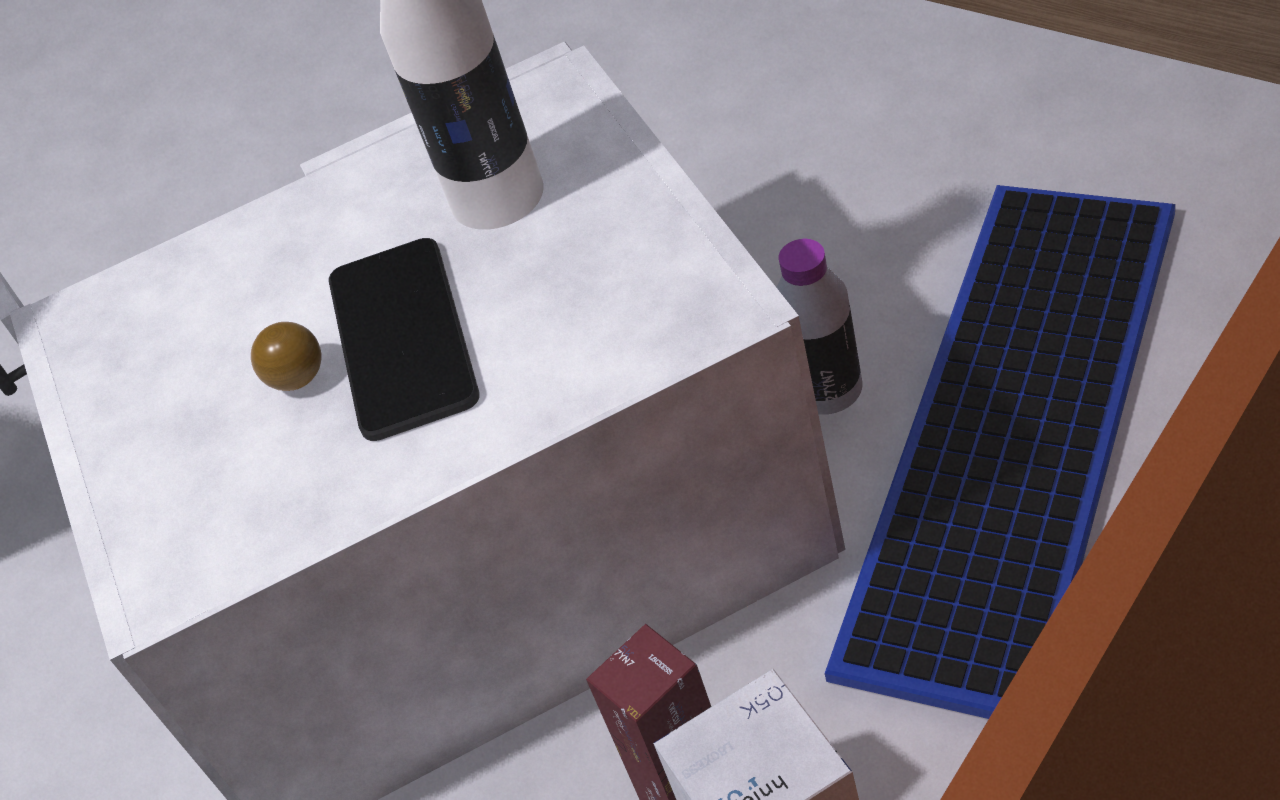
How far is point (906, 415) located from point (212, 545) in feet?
1.600

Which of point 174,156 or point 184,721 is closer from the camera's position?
point 184,721

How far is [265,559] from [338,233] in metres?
0.247

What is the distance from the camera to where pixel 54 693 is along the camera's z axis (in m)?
1.164

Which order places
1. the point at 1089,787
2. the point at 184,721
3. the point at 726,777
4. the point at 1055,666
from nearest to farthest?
the point at 1055,666
the point at 1089,787
the point at 726,777
the point at 184,721

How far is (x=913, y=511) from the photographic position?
3.587ft

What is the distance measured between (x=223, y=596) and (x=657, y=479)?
0.817ft

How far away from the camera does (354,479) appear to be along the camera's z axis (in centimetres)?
92.8

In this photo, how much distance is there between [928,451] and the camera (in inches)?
44.16

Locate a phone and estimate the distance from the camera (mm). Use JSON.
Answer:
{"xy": [402, 340], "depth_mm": 978}

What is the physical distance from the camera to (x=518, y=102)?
1.110m

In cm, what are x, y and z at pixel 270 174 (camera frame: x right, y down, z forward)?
(-32.3, -19.7, 148.3)

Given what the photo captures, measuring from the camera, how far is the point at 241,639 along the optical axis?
91.0 centimetres

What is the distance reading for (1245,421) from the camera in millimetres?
572

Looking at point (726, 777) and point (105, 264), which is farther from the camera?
point (105, 264)

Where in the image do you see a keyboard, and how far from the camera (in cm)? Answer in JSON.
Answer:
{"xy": [1005, 450], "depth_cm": 110.9}

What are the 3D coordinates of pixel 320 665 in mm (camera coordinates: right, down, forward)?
(-179, 149, 951)

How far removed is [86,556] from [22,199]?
706mm

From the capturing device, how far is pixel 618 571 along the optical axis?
1.012 metres
